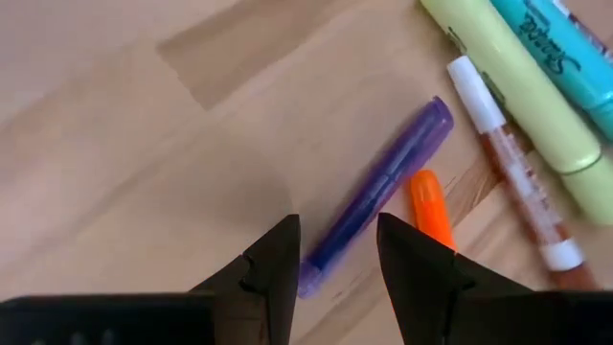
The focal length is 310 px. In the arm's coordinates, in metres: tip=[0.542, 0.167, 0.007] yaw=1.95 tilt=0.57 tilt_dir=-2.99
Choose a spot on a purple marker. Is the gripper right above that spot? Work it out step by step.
Purple marker: pixel (384, 187)
Where the gripper would land: (335, 226)
Offset right in the picture ≈ 0.016 m
Offset up in the picture ≈ 0.014 m
Picture right, in the arm's axes = (cos(yaw), sin(yaw)) = (cos(1.95), sin(1.95)) = (-0.370, 0.929)
Picture up, in the arm's axes = (-sin(yaw), cos(yaw)) = (-0.929, -0.370)
Move = offset right * picture right + offset up * picture up = 0.016 * (-0.370, 0.929) + 0.014 * (-0.929, -0.370) = (-0.019, 0.010) m
New position = tip + move = (0.542, 0.167) + (-0.019, 0.010) = (0.523, 0.177) m
Length of the move = sqrt((-0.019)^2 + 0.010^2) = 0.021 m
Lined up (within 0.02 m)? 0.021 >= 0.02, so no
